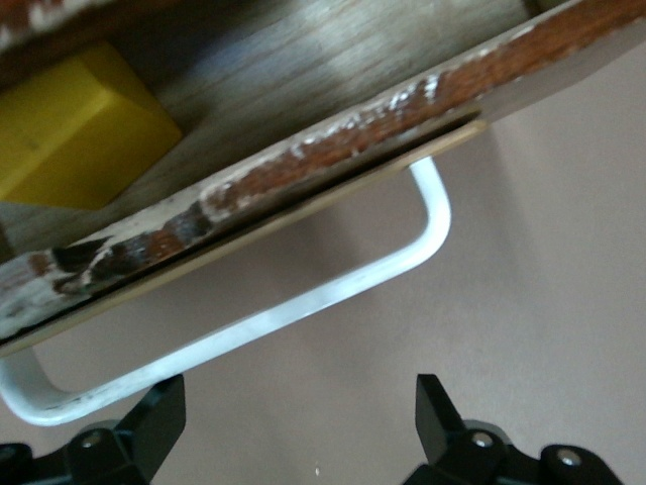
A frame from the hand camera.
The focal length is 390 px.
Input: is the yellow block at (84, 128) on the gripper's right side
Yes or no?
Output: No.
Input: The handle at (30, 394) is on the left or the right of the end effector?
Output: Left.
